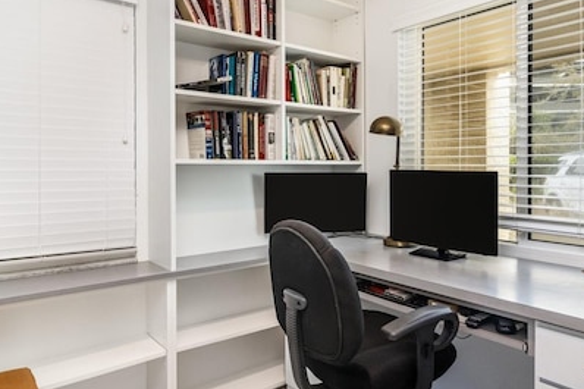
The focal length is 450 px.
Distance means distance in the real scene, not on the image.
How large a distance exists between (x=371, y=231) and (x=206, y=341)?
119 cm

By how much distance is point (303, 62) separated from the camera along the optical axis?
2.64 m

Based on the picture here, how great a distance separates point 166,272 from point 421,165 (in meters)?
1.52

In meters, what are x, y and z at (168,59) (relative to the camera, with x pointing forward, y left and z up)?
(2.09, 0.57, 0.63)

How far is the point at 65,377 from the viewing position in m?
1.94

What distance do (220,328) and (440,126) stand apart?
5.39ft

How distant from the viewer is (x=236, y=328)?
241 cm

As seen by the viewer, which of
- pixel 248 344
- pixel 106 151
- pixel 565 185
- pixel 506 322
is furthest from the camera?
pixel 248 344

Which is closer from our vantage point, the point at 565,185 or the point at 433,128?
the point at 565,185

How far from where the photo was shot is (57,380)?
6.28ft

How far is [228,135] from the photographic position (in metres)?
2.36

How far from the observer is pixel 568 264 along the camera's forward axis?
1.88 meters

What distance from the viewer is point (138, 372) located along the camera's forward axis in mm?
2374

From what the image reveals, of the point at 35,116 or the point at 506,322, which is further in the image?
the point at 35,116

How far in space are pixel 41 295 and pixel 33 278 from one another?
279mm

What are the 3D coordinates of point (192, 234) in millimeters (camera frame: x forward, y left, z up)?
(2487, 535, -214)

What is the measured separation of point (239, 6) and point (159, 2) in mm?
412

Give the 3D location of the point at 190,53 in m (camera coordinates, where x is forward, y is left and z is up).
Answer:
(2.44, 0.55, 0.77)

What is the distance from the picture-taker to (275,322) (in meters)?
2.50

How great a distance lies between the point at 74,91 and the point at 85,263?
0.81m

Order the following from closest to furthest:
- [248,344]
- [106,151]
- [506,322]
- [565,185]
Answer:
[506,322] → [565,185] → [106,151] → [248,344]

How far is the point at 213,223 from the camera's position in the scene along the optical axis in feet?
8.39

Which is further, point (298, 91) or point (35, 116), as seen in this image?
point (298, 91)
